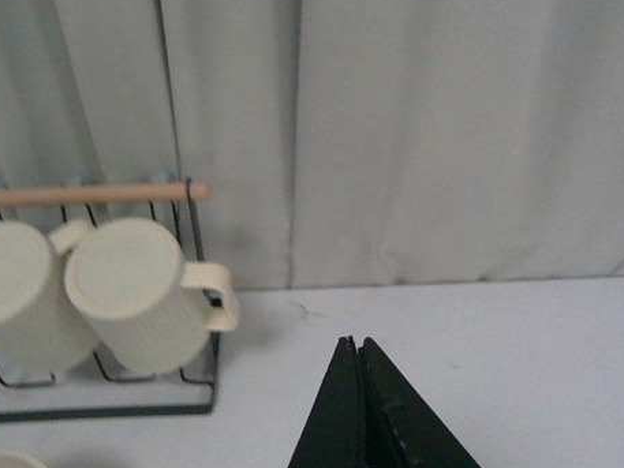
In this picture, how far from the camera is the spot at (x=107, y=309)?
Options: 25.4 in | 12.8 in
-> 12.8 in
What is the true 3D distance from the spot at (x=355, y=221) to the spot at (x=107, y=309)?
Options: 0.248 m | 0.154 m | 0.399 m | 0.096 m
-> 0.248 m
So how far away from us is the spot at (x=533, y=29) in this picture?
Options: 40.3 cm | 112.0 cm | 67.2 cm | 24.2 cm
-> 40.3 cm
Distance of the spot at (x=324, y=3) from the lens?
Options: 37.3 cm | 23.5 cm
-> 37.3 cm
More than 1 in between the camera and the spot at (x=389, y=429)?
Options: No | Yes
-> Yes
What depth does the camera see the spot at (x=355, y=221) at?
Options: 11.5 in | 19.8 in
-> 19.8 in
